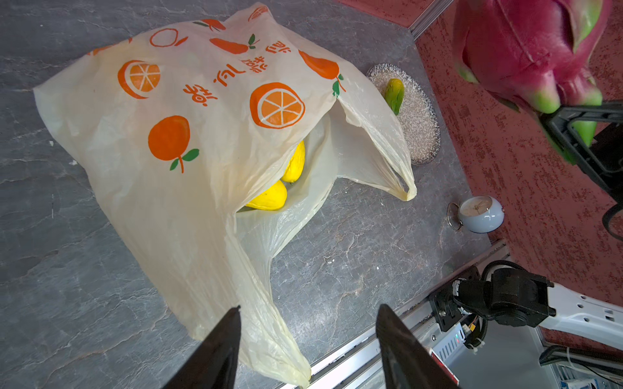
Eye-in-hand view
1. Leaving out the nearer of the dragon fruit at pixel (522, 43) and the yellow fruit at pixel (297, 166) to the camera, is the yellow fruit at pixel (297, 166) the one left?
yes
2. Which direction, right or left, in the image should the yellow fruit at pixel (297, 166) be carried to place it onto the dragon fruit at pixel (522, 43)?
right
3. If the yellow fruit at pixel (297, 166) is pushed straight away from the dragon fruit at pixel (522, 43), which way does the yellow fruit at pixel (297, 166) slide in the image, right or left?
left
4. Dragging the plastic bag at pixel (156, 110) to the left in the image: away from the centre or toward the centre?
away from the centre
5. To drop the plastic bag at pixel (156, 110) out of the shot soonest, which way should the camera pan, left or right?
right
